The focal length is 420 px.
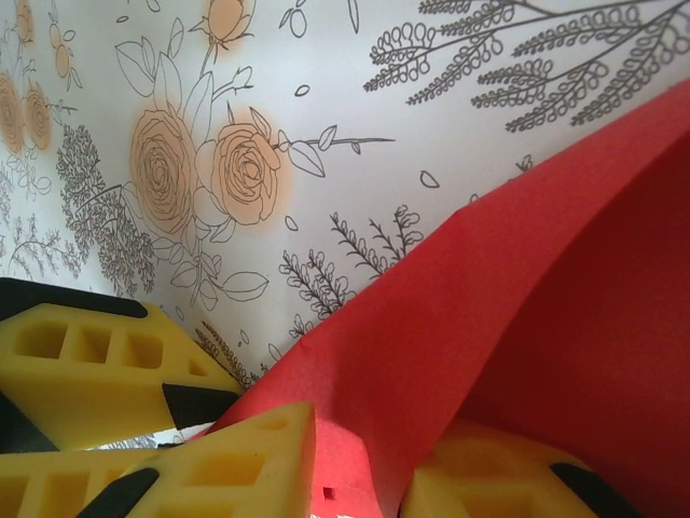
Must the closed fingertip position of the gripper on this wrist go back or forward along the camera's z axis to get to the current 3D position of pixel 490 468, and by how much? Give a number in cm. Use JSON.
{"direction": "back", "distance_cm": 2.6}

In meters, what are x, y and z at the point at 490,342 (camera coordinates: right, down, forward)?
(0.023, 0.013, 0.067)

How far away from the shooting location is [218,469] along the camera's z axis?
0.229 feet

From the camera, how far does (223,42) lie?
0.340ft

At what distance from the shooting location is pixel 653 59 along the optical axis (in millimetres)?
54

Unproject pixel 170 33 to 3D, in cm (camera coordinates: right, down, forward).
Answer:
(-5.0, -6.3, 11.7)

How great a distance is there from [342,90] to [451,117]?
25mm

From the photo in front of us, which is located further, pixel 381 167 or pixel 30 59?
pixel 30 59

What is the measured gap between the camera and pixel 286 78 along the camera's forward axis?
0.093m

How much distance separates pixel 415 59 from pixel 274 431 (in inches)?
2.78

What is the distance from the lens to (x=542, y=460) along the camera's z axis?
0.064m

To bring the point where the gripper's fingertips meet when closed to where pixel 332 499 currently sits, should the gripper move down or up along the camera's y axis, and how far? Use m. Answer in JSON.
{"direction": "down", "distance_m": 0.024}

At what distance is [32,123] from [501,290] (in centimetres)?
22.6

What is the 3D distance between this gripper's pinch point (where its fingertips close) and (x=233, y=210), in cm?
6.2

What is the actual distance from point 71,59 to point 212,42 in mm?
90

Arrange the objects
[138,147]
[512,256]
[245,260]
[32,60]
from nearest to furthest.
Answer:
[512,256] < [245,260] < [138,147] < [32,60]

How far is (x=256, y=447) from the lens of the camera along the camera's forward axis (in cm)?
7.0

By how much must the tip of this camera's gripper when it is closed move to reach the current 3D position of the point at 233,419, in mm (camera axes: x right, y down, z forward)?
(-34, 10, 27)

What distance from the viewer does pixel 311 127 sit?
0.092 meters

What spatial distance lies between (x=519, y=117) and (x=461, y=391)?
0.045m

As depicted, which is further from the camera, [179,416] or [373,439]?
[179,416]

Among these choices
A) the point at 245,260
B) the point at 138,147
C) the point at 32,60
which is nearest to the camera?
the point at 245,260

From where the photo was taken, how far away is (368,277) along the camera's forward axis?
90mm

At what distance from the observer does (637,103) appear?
56mm

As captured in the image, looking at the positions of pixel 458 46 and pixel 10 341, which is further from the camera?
pixel 10 341

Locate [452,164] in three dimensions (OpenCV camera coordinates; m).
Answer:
(0.018, -0.016, 0.074)
